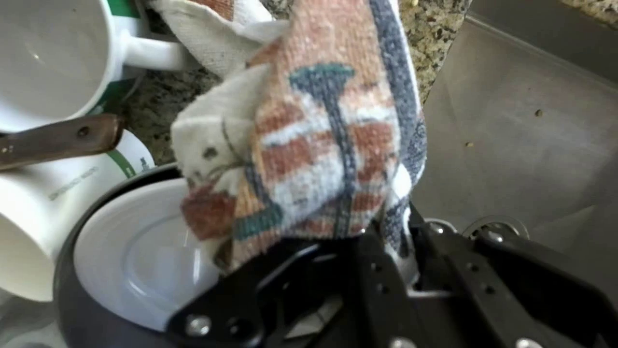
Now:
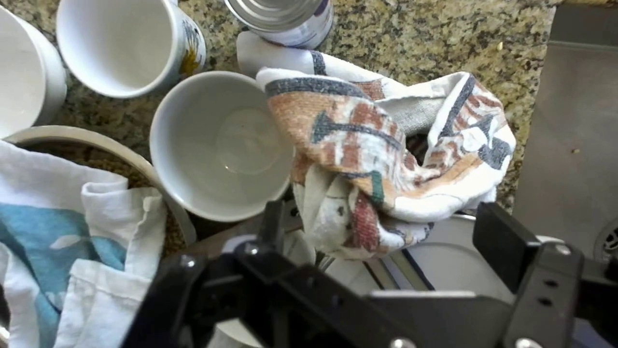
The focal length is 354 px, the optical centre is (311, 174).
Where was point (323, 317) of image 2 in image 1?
on the gripper
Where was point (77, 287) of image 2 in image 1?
out of view
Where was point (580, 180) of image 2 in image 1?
[465, 173]
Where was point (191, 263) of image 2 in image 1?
on the gripper
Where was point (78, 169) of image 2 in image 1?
out of view
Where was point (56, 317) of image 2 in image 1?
out of view
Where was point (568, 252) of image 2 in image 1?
on the gripper
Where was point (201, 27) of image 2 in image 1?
out of view
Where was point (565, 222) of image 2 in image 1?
[441, 211]
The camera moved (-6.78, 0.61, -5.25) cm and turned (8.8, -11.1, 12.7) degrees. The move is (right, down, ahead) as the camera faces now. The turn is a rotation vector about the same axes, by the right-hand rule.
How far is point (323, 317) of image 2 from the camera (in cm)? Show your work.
In image 1: it moves with the camera, so can't triangulate
Depth ≈ 7.9 cm
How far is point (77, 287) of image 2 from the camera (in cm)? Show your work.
In image 1: out of view, so can't triangulate
Depth ≈ 31.5 cm
